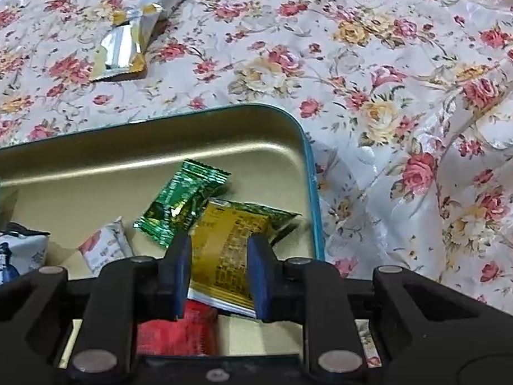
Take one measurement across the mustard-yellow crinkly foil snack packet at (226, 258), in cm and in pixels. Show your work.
True size: about 5.6 cm
Edges: (207, 303), (251, 204)
Size in the image = sqrt((251 - 207)^2 + (303 - 204)^2) = 108 px
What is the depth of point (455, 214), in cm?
24.3
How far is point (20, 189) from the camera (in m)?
0.304
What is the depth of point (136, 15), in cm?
36.3
